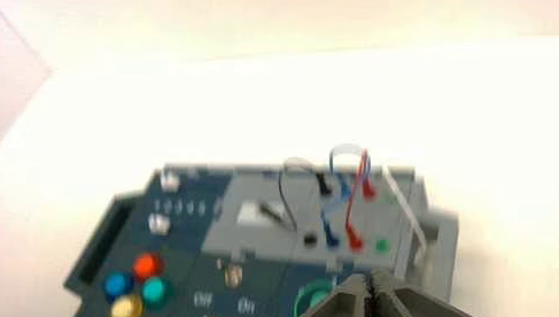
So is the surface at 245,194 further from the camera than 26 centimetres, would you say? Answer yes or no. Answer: Yes
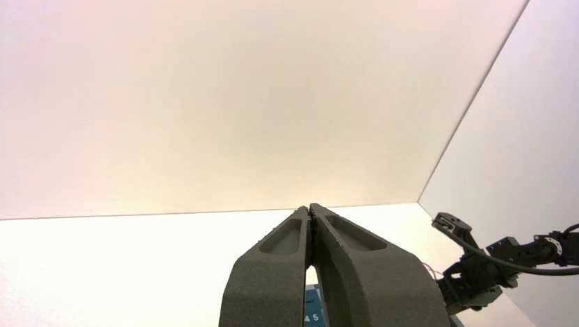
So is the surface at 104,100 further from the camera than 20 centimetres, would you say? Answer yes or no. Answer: Yes
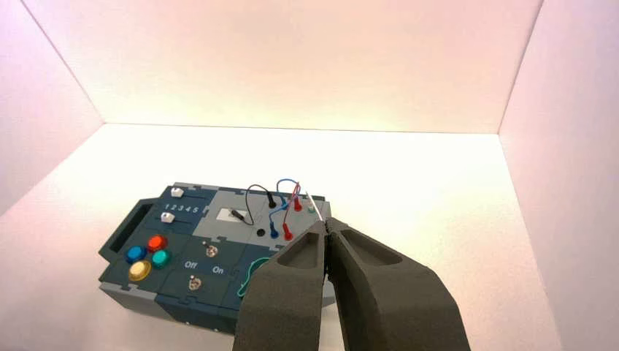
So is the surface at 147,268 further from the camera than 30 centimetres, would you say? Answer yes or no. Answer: Yes
